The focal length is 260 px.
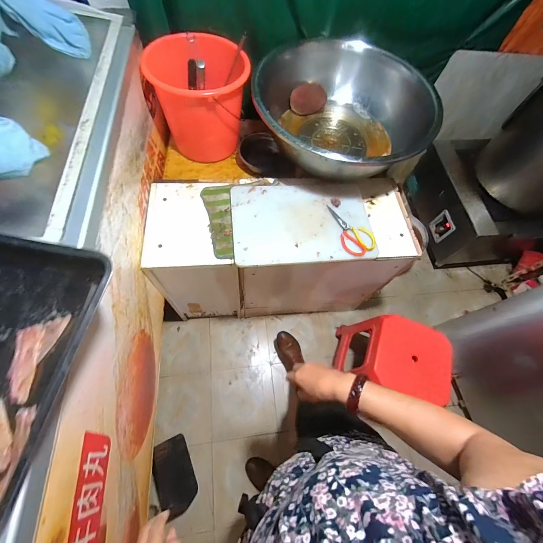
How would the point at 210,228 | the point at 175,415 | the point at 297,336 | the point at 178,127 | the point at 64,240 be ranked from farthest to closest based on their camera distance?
1. the point at 297,336
2. the point at 175,415
3. the point at 178,127
4. the point at 210,228
5. the point at 64,240

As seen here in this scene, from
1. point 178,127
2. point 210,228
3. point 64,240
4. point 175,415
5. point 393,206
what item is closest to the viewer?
point 64,240

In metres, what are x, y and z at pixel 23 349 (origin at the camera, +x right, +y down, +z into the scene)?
(-0.394, 0.123, 0.418)

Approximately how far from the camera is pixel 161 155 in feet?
3.968

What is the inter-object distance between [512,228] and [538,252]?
1.074 ft

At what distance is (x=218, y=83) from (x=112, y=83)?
0.508 meters

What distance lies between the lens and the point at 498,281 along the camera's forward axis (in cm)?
161.3

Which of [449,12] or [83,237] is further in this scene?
[449,12]

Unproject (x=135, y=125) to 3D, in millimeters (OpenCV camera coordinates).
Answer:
(-470, -504, 908)

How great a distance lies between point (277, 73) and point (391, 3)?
0.705 meters

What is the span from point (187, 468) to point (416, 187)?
2183 mm

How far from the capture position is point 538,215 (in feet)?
4.531

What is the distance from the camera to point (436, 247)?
1659mm

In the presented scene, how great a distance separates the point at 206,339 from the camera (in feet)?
4.715

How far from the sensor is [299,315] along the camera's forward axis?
1532 millimetres

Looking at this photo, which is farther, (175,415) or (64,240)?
(175,415)

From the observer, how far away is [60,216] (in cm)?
55.8

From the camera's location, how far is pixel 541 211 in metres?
1.369

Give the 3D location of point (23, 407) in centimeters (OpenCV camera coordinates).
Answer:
(-37.8, 20.6, 40.0)

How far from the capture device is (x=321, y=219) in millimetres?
958

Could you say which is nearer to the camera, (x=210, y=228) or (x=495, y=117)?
(x=210, y=228)

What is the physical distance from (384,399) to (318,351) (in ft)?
3.417

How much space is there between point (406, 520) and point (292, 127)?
1.253m
